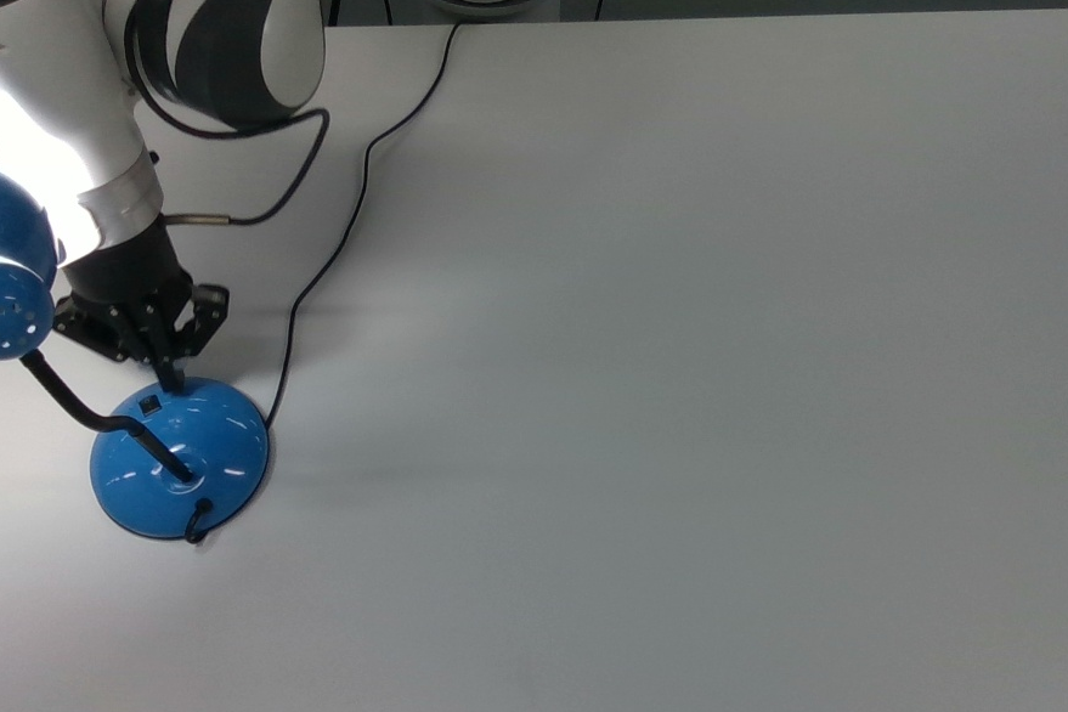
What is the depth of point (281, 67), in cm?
64.9
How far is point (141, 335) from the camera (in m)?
0.817
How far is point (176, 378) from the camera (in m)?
0.856
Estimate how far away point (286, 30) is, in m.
0.645
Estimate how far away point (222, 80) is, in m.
0.641
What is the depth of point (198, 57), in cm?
63.8
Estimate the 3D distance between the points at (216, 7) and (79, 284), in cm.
22.3
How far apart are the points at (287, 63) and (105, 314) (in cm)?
24.8
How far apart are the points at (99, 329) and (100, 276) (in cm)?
9.9
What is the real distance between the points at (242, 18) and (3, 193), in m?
0.197
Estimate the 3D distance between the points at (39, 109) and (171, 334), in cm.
24.7
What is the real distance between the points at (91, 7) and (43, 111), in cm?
6.5
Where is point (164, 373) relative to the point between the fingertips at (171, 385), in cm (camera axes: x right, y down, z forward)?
0.4, -0.9, -2.7
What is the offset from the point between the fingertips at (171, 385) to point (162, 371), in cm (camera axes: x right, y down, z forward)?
0.4, -1.0, -3.0
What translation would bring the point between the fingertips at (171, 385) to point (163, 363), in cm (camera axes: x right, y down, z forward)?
0.8, -1.6, -3.8
